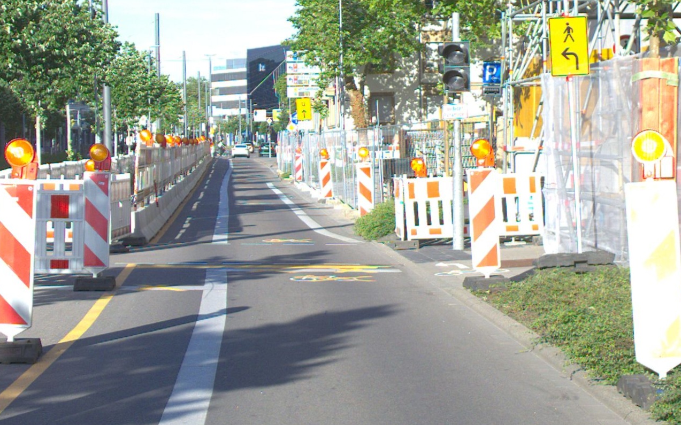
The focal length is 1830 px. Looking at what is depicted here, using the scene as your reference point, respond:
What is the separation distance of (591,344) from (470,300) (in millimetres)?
6063

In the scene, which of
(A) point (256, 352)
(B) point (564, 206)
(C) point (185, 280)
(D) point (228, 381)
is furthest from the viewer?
(B) point (564, 206)

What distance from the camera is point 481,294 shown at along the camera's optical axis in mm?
18634

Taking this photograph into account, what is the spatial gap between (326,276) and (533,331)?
22.2 feet

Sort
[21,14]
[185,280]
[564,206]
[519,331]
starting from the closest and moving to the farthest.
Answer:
[519,331] < [185,280] < [564,206] < [21,14]

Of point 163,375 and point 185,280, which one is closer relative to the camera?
point 163,375

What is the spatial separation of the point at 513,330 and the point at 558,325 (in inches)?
61.1

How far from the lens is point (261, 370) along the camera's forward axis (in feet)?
41.0

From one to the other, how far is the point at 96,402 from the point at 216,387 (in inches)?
38.0

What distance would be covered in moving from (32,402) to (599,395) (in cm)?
349

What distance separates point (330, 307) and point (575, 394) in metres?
6.56

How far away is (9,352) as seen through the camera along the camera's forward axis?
1296cm

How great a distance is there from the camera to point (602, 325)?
13312mm

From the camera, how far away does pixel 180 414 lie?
10.4m

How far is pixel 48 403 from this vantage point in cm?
1098

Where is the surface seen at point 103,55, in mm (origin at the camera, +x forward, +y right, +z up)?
(52674, -6823, 4495)

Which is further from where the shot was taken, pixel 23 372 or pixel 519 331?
pixel 519 331

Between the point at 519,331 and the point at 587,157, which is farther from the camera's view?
the point at 587,157

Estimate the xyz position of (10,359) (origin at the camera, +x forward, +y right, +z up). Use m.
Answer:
(12.83, -2.31, -1.02)

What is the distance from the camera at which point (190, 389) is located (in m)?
11.6

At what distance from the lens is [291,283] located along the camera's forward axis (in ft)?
67.3

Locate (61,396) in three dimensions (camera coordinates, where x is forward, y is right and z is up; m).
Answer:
(11.29, -1.72, -1.12)

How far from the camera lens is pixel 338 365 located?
1297cm
